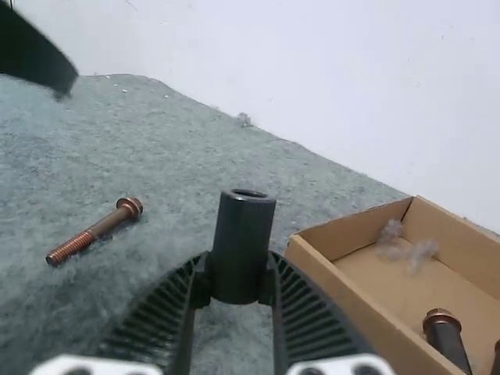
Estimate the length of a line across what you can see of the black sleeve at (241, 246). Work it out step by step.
Actual size ≈ 1.9 cm
Opposite edges: (213, 242), (268, 251)
Size in the image = √((268 − 213)² + (251 − 242)²) = 56 px
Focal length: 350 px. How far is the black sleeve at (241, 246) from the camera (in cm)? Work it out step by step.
Distance = focal length × actual size ÷ size in the image = 350 × 1.9 ÷ 56 = 11.9 cm
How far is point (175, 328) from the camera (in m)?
0.086
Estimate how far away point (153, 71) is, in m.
0.645
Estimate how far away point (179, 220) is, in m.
0.273
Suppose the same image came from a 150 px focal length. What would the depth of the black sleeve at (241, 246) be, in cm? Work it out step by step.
Distance = focal length × actual size ÷ size in the image = 150 × 1.9 ÷ 56 = 5.1 cm
